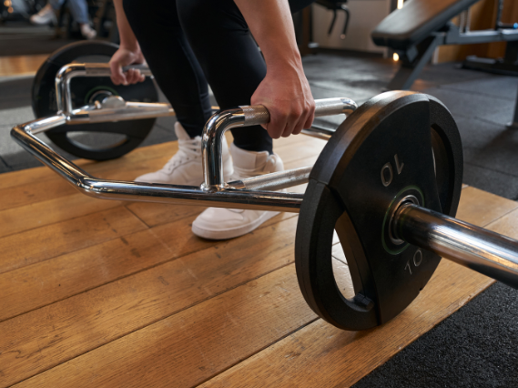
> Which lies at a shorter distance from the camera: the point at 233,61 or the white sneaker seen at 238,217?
the point at 233,61
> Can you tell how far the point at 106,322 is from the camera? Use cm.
65 cm
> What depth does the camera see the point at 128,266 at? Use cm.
78 cm
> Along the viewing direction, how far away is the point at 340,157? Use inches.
19 in
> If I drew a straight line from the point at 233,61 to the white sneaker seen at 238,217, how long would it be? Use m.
0.26 m
